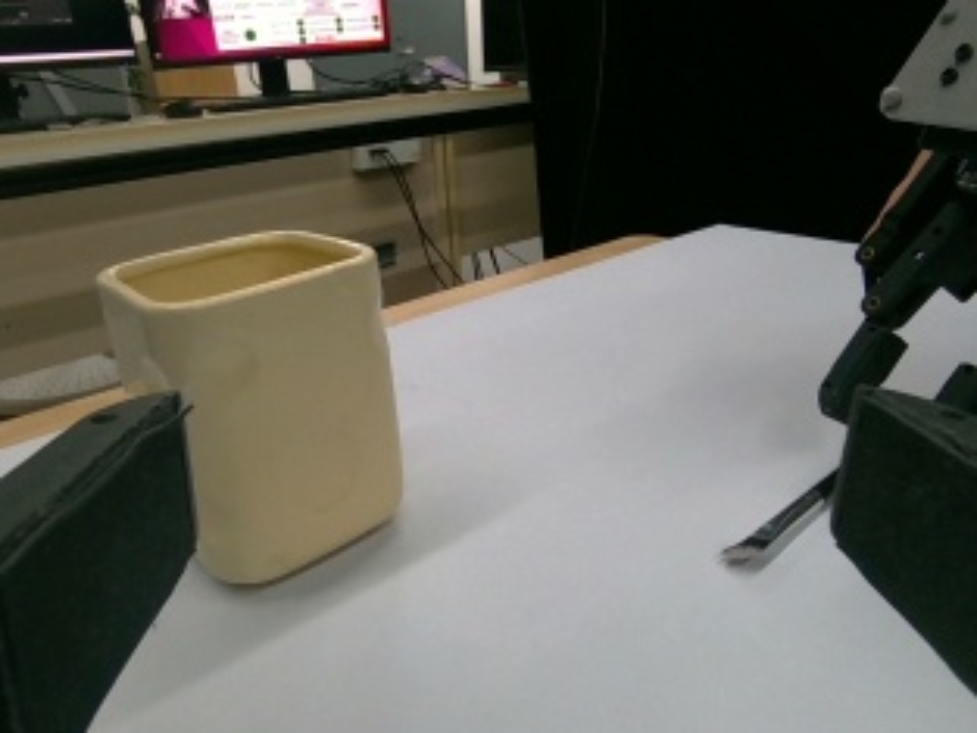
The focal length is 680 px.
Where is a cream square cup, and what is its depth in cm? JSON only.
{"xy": [263, 410], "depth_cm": 22.0}
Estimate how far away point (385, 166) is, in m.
1.644
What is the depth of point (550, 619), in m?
0.221
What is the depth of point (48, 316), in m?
1.310
